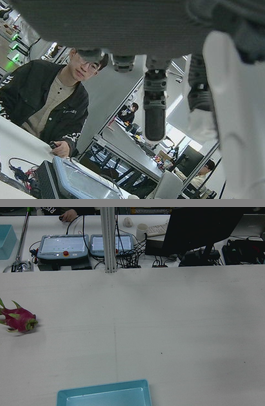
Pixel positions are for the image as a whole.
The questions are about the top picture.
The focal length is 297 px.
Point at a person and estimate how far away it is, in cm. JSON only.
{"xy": [56, 103], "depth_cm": 165.8}
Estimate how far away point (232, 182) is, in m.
0.081
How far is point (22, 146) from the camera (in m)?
1.116
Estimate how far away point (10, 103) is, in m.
1.541
